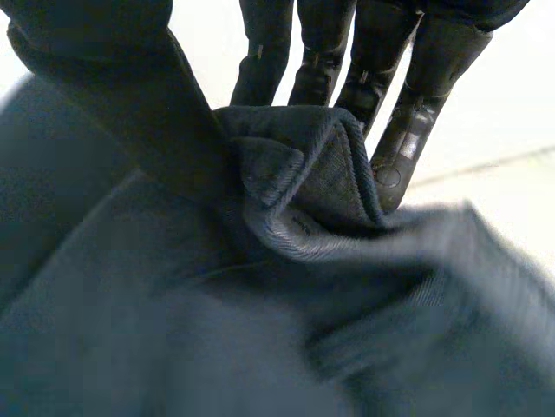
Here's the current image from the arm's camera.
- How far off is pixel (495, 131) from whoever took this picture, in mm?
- Roughly 771 millimetres.
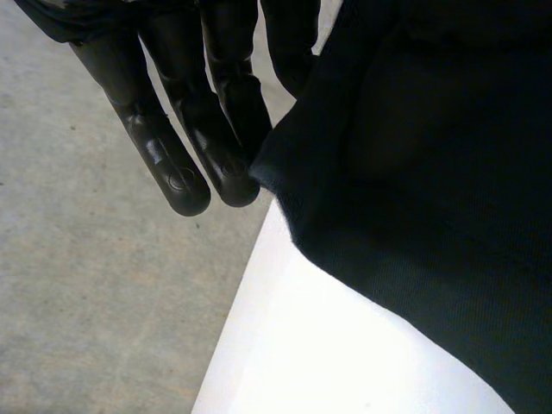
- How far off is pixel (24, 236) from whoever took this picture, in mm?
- Roughly 480 millimetres.
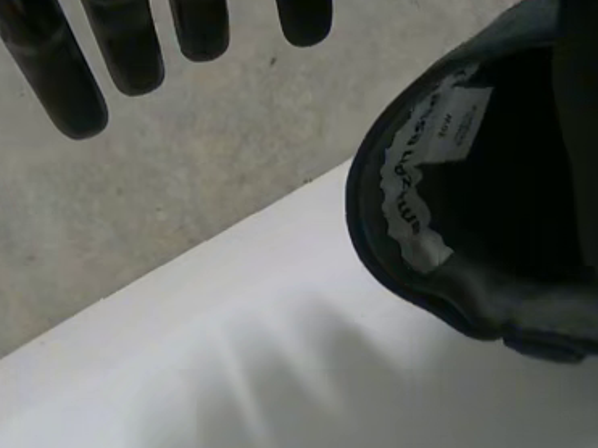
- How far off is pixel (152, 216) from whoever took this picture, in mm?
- Roughly 503 millimetres.
